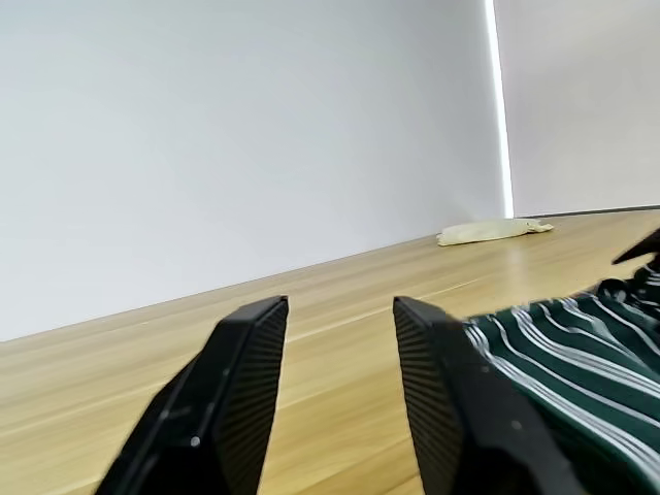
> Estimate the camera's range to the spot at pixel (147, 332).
Approx. 42.8cm
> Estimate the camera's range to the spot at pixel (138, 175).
Approx. 53.9cm
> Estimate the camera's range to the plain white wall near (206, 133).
Approx. 57.2cm
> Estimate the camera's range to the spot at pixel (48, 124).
Approx. 48.2cm
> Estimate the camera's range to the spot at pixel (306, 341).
Approx. 30.7cm
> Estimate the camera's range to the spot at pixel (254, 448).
Approx. 6.8cm
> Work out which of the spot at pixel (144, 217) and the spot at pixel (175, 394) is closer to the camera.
The spot at pixel (175, 394)
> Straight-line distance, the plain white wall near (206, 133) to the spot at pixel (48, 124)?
Approx. 23.1cm
